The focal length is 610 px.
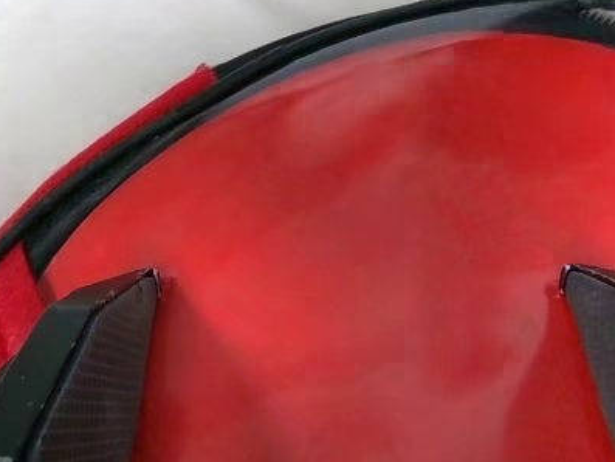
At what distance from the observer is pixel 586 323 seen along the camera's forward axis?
0.094 metres

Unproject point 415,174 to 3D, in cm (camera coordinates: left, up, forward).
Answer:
(-2.0, 1.0, 11.3)

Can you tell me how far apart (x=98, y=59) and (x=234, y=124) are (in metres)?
0.047

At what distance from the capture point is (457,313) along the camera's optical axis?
103mm

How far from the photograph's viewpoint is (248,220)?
108 mm

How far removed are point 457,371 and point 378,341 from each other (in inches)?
0.53

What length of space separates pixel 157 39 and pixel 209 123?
0.134ft

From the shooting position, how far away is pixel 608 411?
0.087m

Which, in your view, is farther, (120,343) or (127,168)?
(127,168)

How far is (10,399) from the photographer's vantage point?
0.063 meters

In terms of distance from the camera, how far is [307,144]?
11.4 centimetres

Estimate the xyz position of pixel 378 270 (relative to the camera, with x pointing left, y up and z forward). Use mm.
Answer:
(-12, -7, 106)

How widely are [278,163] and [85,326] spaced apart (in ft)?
0.166

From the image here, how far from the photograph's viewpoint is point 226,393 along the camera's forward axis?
0.313 ft

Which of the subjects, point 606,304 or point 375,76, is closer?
point 606,304

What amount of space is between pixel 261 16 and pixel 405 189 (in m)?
0.063

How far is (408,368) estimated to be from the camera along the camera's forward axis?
3.89 inches

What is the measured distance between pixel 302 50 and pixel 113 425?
7.9 centimetres

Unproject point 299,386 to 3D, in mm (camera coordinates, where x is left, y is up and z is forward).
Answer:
(1, -25, 97)

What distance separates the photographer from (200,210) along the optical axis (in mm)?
109
